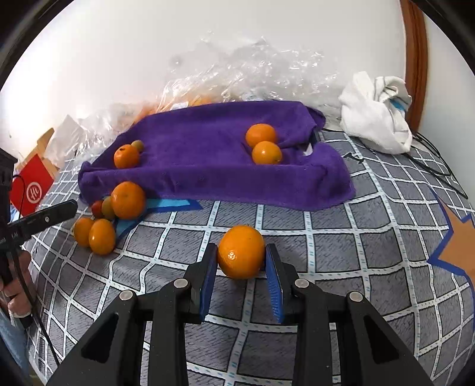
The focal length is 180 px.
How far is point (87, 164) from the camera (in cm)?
21.1
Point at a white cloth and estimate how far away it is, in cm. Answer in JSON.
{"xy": [374, 119], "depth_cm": 18.5}
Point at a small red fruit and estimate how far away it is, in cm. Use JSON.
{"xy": [97, 208], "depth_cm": 17.5}
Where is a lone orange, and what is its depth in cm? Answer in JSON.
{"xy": [241, 251], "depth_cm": 10.5}
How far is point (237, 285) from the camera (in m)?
0.118
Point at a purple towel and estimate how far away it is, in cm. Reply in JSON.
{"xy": [208, 166], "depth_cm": 16.2}
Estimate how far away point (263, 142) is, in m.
0.191
